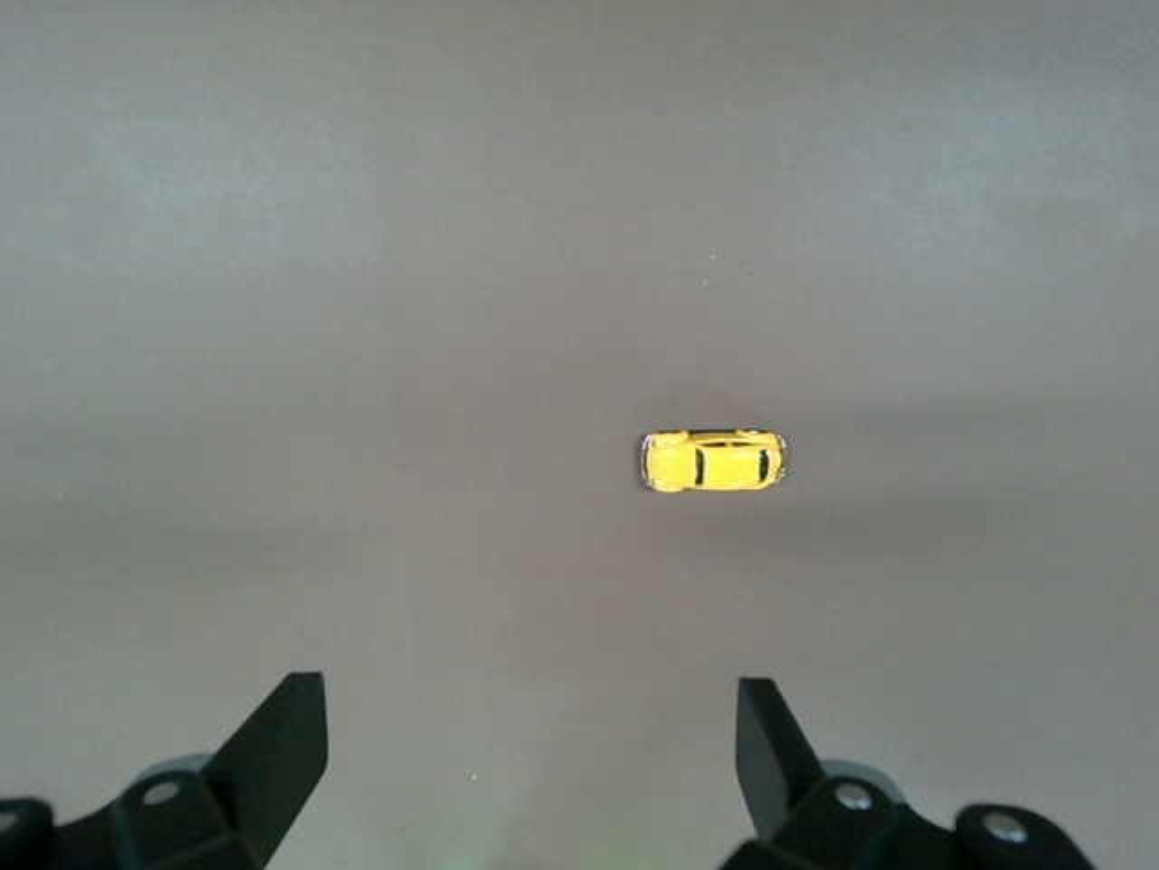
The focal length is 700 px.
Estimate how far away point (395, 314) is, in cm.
53.4
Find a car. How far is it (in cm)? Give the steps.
Pixel: (712, 461)
Opposite edges: (641, 461), (785, 461)
Size in pixels = 785 - 641 = 144 px
True size ≈ 11.1 cm
Depth = focal length * true size / size in pixels = 700 * 11.1 / 144 = 54.0 cm
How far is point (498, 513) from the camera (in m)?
0.573
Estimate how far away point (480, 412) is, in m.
0.553
